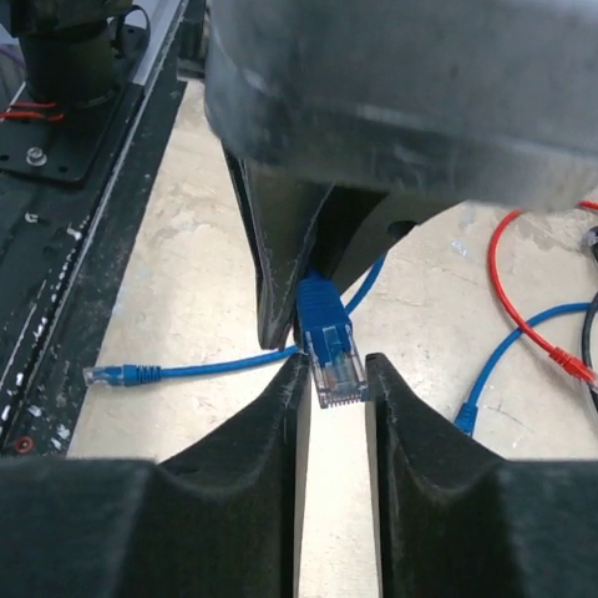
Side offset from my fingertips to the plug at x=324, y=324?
Left 3mm.

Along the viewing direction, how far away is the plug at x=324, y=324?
139mm.

